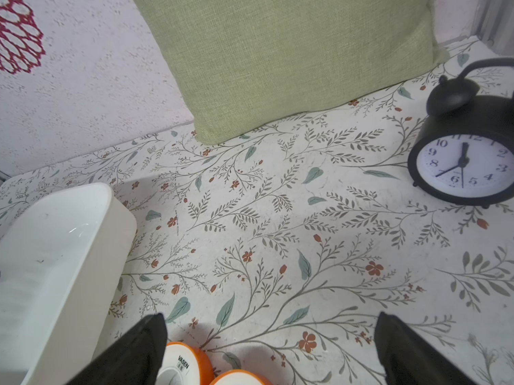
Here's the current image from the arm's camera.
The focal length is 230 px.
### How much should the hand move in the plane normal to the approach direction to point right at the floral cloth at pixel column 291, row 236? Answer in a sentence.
Aligning the claw with the floral cloth at pixel column 291, row 236 in the gripper's frame takes 25 mm to the right and 71 mm down.

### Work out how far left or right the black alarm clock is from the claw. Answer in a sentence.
The left/right displacement of the black alarm clock relative to the tool tip is 172 mm to the right.

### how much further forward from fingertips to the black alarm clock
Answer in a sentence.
The forward distance from the fingertips along the tool axis to the black alarm clock is 128 mm.

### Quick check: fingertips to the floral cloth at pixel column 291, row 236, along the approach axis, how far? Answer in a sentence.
Ignoring sideways offset, the floral cloth at pixel column 291, row 236 is ahead of the fingertips along the gripper's pointing direction by 163 mm.

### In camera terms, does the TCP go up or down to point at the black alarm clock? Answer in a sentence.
For the fingers to point right at the black alarm clock, the wrist-cam view says move up.

